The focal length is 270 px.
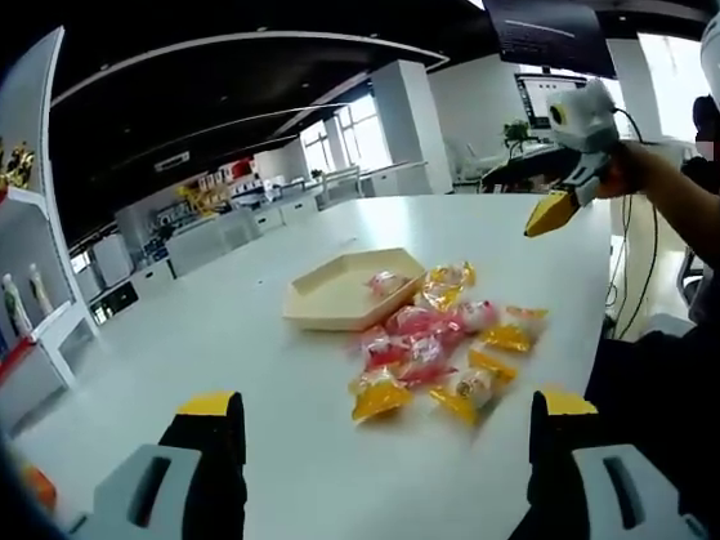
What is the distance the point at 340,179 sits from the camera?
2.886 meters

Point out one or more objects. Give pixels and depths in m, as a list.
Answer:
- cream hexagonal bowl (327, 299): 0.405 m

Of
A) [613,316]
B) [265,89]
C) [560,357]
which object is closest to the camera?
[560,357]

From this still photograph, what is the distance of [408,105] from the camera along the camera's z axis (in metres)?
3.533

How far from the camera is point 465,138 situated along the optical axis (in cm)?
411.7

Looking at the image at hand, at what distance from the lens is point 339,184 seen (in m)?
2.902

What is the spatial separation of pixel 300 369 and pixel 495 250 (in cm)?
34.6

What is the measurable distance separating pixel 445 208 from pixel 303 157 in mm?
5625

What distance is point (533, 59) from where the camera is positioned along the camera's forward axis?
0.515 m

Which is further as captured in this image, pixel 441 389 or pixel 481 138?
pixel 481 138

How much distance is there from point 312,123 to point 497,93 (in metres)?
3.827

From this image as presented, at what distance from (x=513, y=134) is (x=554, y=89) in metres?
1.951

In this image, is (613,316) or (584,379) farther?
(613,316)

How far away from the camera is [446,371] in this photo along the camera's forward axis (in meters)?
0.209

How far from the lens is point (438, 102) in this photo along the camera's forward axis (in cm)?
416.7

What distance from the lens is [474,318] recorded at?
247 millimetres

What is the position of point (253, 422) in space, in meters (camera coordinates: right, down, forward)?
(-0.107, 0.147, 0.220)

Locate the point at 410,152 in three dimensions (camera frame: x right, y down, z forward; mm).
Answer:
(759, -1833, 3924)
